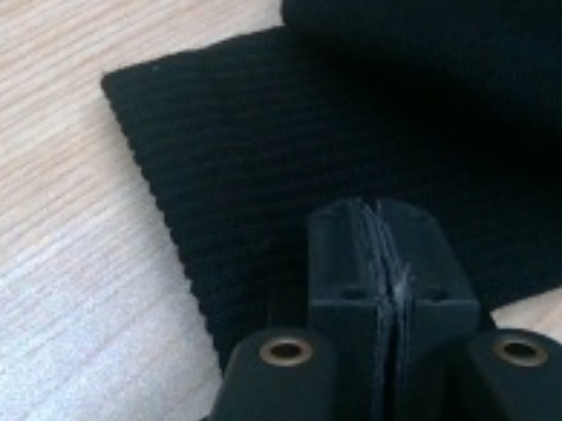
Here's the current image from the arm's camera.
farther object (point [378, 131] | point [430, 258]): point [378, 131]
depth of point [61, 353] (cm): 10.9
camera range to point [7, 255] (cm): 11.7
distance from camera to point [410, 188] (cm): 10.6
